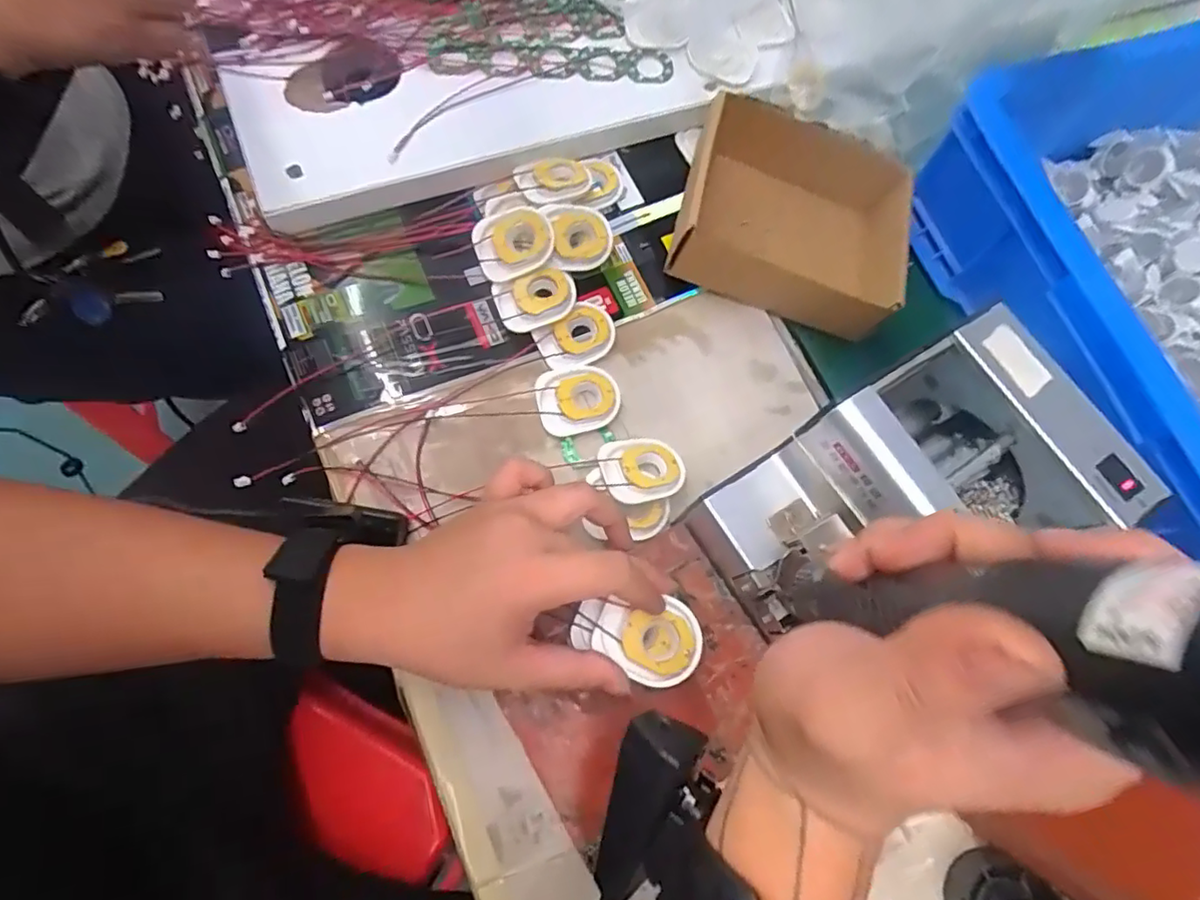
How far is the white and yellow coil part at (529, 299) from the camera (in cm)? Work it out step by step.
Edges: (497, 312), (575, 286)
Physical size ≈ 6.0 cm
Size in pixels = √((575 − 497)² + (312 − 286)²) = 82 px
Focal length ≈ 600 px
Distance from the camera = focal length × physical size ÷ size in pixels = 600 × 6.0 ÷ 82 = 43.9 cm
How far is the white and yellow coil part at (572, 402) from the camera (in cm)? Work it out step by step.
Edges: (535, 402), (621, 402)
Physical size ≈ 6.1 cm
Size in pixels = 621 − 535 = 86 px
Distance from the camera = focal length × physical size ÷ size in pixels = 600 × 6.1 ÷ 86 = 42.6 cm
